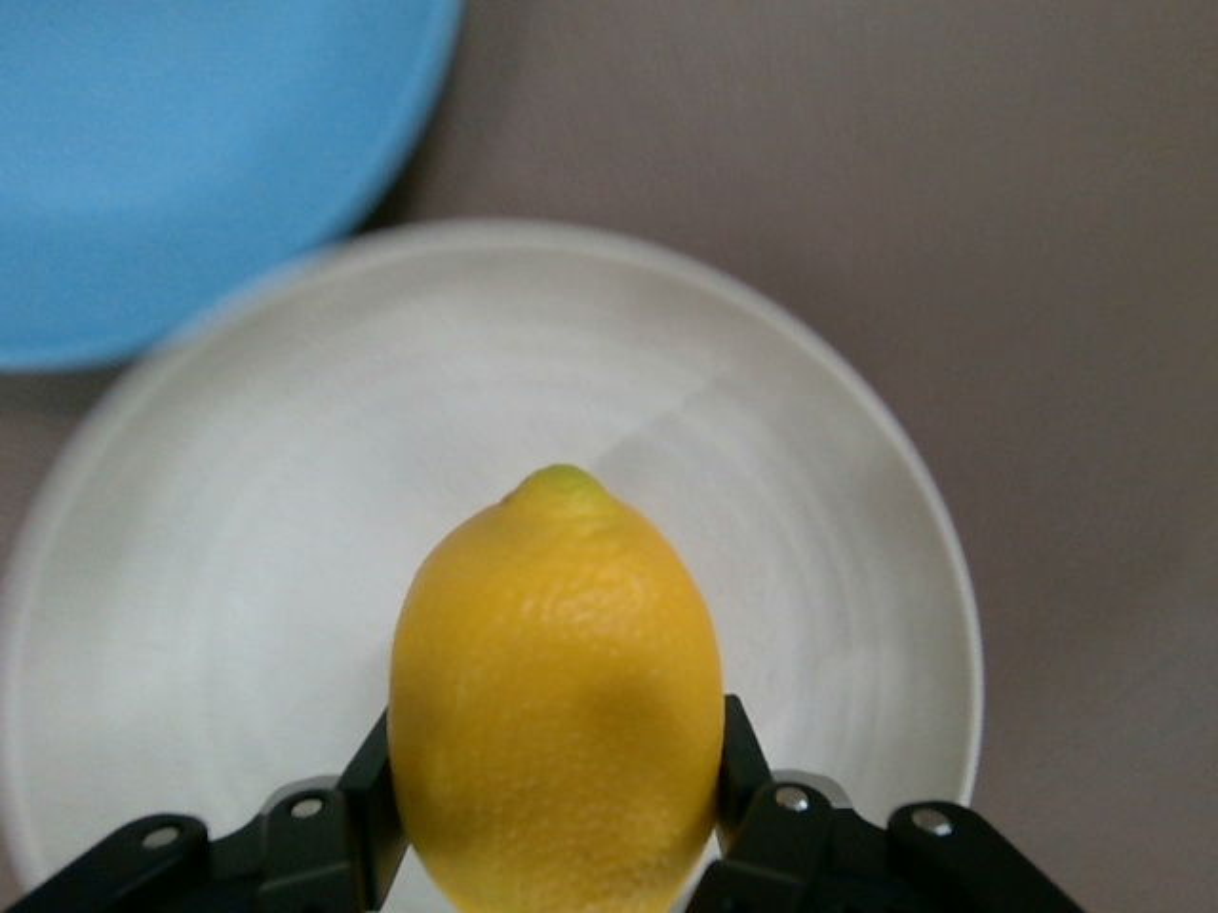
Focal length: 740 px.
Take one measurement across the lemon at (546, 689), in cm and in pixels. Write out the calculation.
True span ~ 5.6 cm
Edges: (391, 689), (722, 689)
Span in pixels = 722 - 391 = 331 px
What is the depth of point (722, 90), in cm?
19.2
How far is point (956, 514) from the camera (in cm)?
21.0
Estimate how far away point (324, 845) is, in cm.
10.1
